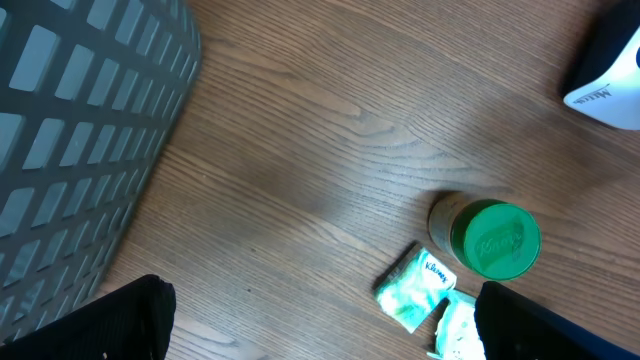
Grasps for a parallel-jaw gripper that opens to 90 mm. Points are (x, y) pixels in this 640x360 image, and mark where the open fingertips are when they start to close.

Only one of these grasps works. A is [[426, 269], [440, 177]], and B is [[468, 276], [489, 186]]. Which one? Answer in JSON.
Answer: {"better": "B", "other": "slips"}

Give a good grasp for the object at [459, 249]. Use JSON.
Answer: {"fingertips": [[462, 276], [503, 190]]}

